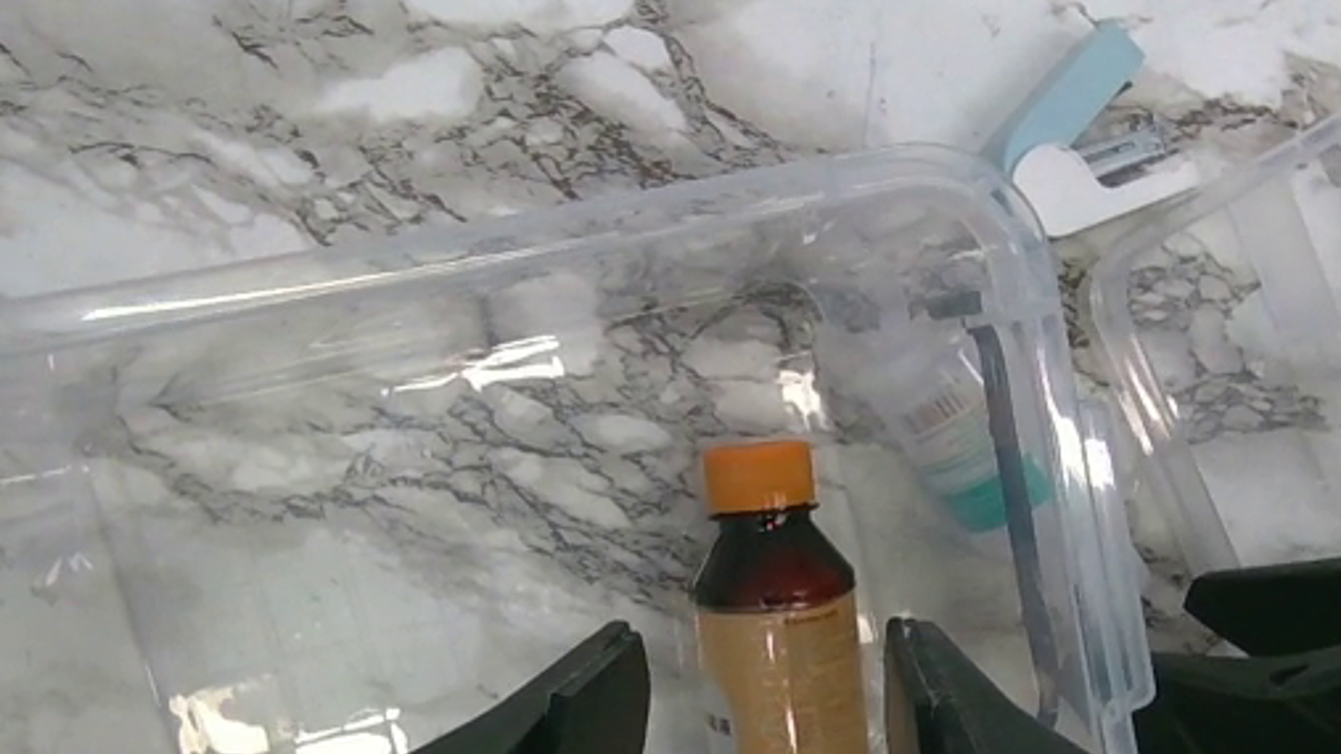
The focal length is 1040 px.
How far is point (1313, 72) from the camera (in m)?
0.338
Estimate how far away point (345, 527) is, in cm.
27.2
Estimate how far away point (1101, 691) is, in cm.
20.1
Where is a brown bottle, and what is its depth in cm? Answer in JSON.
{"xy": [771, 591], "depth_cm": 26.0}
